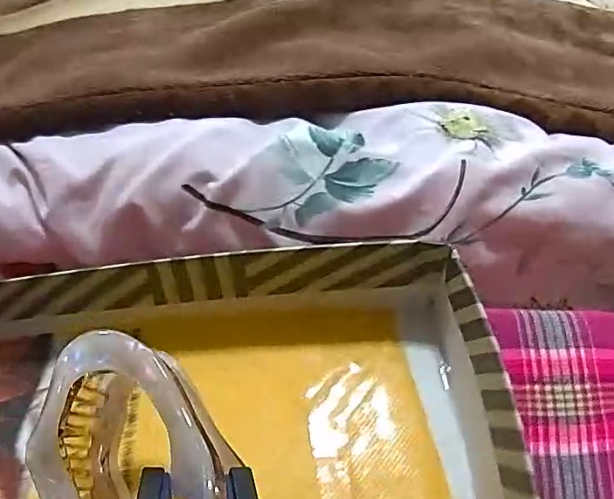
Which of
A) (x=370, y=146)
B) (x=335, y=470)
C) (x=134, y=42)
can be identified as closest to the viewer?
(x=335, y=470)

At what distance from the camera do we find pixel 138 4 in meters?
0.592

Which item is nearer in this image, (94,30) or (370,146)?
(370,146)

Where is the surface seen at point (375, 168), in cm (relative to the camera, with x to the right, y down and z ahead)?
(4.8, -5.6, 36.2)

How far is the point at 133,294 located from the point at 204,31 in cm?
40.1

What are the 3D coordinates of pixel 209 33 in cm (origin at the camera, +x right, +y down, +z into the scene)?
(-8.7, -21.9, 50.4)

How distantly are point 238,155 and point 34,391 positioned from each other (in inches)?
9.07

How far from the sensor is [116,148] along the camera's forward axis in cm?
37.5

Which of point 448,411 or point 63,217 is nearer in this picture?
point 448,411

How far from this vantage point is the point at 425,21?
0.546m

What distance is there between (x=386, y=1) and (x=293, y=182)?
342 millimetres

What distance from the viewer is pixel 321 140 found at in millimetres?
372

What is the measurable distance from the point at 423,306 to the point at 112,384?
0.116 m

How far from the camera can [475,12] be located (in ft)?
1.883

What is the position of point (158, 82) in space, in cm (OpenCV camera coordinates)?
(-11.8, -14.4, 42.8)

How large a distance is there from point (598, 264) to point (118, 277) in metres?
0.322

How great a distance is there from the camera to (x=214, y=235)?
0.362 meters

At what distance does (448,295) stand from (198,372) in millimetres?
93

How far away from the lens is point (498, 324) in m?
0.203

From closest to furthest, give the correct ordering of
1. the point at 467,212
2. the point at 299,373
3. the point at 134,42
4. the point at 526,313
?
the point at 299,373, the point at 526,313, the point at 467,212, the point at 134,42

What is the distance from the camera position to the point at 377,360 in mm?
189

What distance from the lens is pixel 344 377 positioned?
0.183 meters

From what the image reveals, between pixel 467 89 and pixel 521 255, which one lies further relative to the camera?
pixel 467 89
